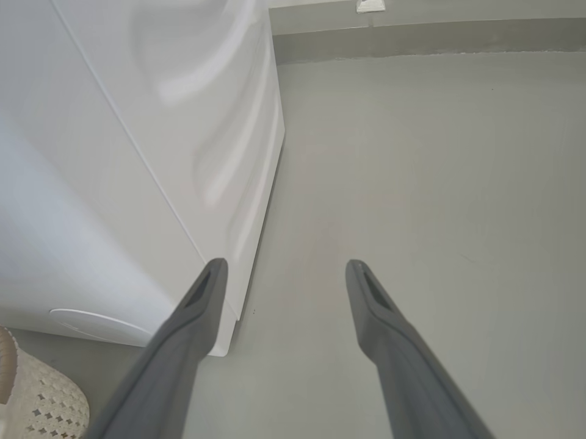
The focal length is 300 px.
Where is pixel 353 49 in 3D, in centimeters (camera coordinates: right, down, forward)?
(15.2, -43.6, 81.3)

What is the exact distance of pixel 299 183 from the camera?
0.52 metres

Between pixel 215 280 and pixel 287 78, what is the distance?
0.76 m

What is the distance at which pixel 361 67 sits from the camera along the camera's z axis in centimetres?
77.1

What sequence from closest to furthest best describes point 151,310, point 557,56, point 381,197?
point 151,310, point 381,197, point 557,56

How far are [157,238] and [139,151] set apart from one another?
0.193 ft

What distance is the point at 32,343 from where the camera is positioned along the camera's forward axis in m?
0.36

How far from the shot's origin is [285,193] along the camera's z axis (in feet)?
1.65

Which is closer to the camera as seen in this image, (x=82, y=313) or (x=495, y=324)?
(x=82, y=313)

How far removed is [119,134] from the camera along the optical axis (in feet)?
0.54

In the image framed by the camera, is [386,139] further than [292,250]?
Yes

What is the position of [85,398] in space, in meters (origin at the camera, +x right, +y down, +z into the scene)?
(-0.240, 0.207, 0.314)

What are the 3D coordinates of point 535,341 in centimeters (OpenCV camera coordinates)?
(27.0, 13.5, 33.1)

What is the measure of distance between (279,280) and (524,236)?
0.34 meters

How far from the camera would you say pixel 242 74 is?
0.39m

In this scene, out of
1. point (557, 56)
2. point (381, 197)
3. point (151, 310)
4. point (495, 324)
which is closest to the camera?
point (151, 310)

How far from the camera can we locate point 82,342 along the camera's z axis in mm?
350

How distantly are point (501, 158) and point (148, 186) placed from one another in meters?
0.56

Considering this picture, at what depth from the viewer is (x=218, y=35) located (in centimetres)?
30.4

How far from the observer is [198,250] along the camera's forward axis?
25.9 centimetres

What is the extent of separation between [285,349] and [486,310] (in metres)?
0.24

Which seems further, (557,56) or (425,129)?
(557,56)

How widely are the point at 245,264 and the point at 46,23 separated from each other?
0.988ft
